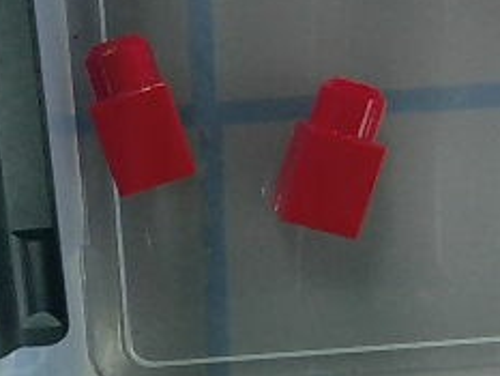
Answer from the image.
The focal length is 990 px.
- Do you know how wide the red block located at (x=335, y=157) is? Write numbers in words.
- thirty-six millimetres
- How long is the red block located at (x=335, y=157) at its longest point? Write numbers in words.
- fifty-nine millimetres
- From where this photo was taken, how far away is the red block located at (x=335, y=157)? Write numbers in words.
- three hundred seventy-four millimetres
